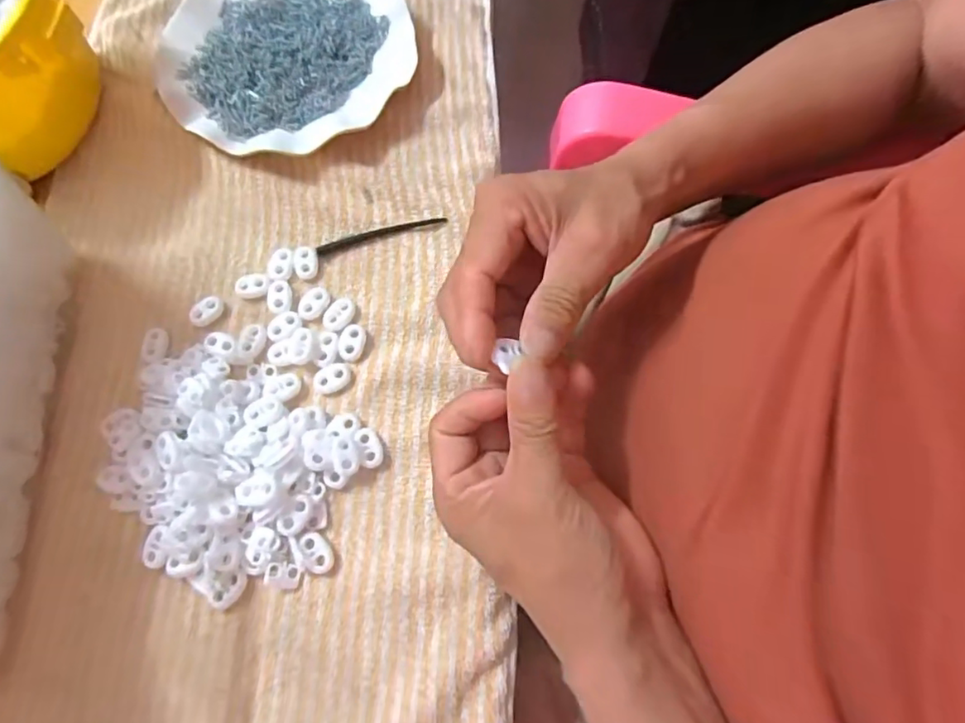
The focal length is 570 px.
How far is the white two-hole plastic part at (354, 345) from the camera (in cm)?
34.3
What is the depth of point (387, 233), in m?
0.368
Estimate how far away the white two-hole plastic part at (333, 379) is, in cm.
33.6
